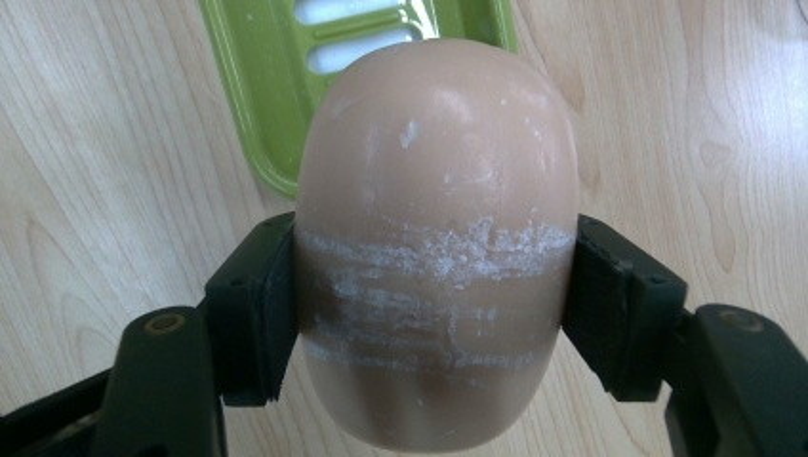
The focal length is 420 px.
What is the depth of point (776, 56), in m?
0.178
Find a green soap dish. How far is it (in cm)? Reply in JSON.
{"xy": [286, 42], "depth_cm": 13.9}
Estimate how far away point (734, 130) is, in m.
0.182
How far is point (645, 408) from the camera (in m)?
0.199
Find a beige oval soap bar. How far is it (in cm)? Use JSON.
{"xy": [439, 214], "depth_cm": 6.2}
